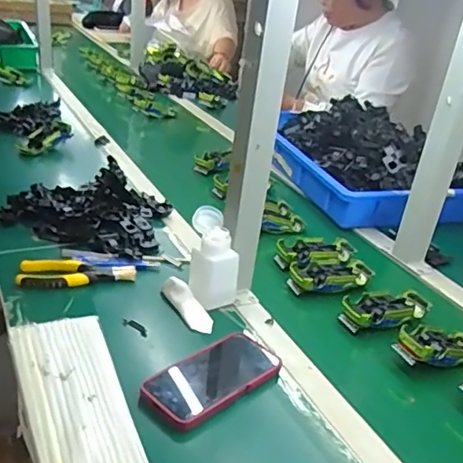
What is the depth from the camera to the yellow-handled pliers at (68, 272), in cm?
80.7
